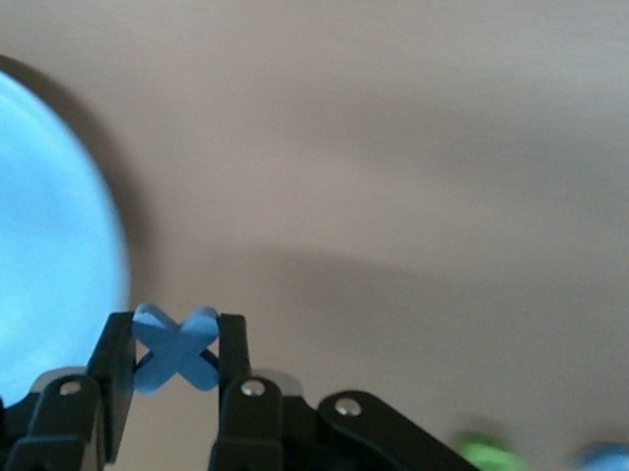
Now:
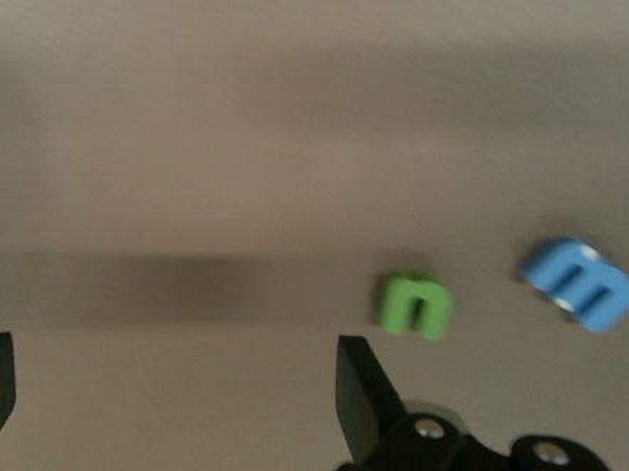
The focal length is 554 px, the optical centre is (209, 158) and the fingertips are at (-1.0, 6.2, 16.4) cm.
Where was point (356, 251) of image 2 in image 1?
[441, 409]
